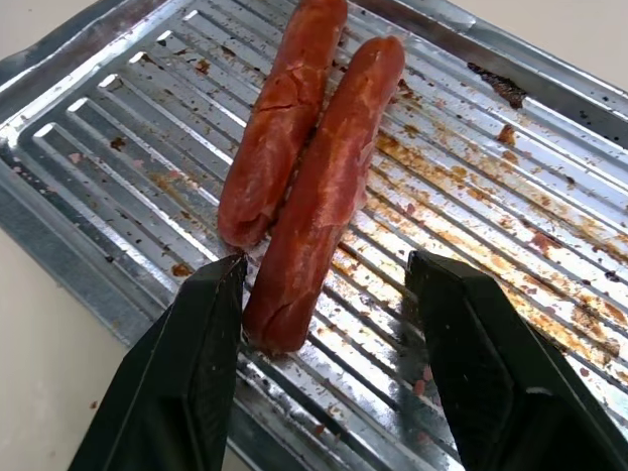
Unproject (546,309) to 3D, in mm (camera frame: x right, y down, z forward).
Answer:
(62, 19, 105)

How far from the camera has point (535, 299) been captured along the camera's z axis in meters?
0.11

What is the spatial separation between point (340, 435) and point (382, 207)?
6.1 cm

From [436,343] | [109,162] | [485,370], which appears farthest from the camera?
[109,162]

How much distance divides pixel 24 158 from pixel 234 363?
91 mm

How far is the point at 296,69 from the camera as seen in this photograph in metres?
0.11

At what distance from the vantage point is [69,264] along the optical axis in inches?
3.94

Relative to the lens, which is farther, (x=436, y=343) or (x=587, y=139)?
(x=587, y=139)

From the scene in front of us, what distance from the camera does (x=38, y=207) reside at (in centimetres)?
10.9

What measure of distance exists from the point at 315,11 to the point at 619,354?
0.424 ft

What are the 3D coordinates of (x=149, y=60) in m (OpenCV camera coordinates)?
(-0.057, -0.061, 0.135)

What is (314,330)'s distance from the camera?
0.10 meters

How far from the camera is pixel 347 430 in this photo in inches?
3.73

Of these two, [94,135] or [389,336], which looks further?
[94,135]

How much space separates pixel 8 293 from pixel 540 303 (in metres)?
0.15

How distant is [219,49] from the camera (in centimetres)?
13.7

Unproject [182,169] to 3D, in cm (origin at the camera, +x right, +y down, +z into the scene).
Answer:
(-4.0, -2.0, 11.9)

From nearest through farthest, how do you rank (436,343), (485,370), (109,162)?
(485,370)
(436,343)
(109,162)

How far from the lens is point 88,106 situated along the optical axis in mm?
127

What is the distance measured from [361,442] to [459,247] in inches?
2.24

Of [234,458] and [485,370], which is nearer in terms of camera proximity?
[485,370]

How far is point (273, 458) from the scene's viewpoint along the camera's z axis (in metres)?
0.09

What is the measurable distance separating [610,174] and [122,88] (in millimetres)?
156
